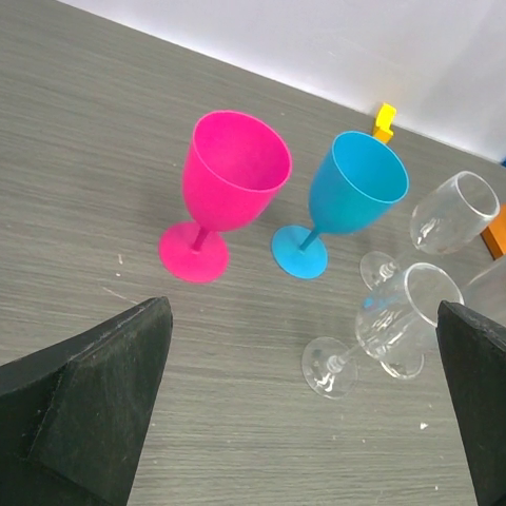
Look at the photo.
Q: Ignoring the half of the frame that the blue plastic goblet located at column 349, row 195 is missing from, which half remains to look at, right or left?
A: right
Q: If every pixel's y is replaced by the image height minus y, which side of the pink plastic goblet located at column 237, row 163 does the blue plastic goblet located at column 349, row 195 land on, right or left?
A: right
